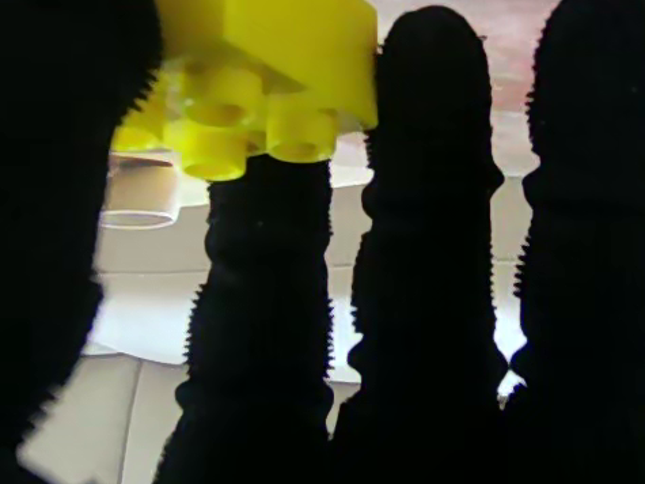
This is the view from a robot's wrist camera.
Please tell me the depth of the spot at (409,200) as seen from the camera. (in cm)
12.1 cm.
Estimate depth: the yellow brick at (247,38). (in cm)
9.3 cm.
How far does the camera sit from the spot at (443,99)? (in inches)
4.7 in.
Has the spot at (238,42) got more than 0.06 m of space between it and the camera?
Yes.
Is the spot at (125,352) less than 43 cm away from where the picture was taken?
No.
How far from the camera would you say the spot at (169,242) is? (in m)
0.611 m.
